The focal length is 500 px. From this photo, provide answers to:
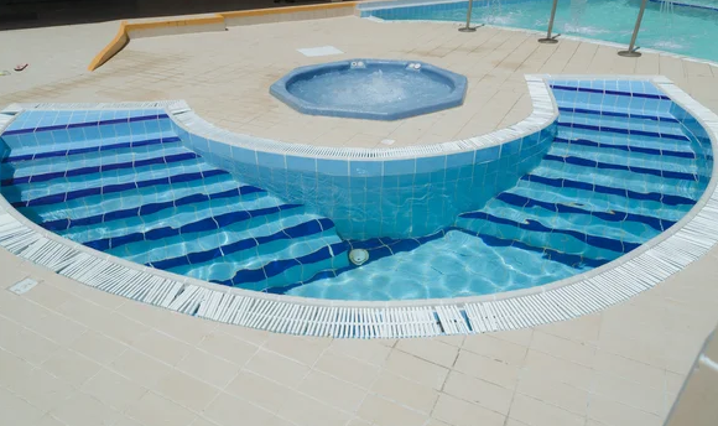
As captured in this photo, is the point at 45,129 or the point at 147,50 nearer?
the point at 45,129

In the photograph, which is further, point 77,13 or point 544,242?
point 77,13

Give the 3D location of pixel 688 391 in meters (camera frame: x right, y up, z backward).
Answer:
(0.44, -0.24, -0.66)

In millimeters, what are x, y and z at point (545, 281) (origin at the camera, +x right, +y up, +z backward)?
(1372, -506, -3664)

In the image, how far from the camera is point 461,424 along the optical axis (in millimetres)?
2130

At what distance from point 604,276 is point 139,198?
3.85m

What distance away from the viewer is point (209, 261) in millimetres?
3858

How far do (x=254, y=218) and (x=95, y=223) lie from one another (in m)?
1.33

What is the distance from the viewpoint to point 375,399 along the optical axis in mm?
2244

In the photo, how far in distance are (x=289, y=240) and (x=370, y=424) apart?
217 cm

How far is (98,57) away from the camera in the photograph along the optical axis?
720 centimetres

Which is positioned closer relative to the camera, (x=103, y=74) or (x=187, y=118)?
(x=187, y=118)

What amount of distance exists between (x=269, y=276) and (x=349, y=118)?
217 centimetres

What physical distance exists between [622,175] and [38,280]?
491 centimetres

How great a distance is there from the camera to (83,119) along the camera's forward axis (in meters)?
5.50

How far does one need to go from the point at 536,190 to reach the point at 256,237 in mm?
2603

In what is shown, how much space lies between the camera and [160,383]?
91.4 inches

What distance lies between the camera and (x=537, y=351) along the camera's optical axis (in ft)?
8.11

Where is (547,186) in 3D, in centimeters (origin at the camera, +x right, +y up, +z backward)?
(179, 25, -471)

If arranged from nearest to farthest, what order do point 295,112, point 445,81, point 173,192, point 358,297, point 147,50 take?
point 358,297 < point 173,192 < point 295,112 < point 445,81 < point 147,50

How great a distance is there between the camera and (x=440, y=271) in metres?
3.82

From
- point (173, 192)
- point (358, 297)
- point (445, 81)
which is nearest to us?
point (358, 297)

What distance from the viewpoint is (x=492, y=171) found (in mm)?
4692
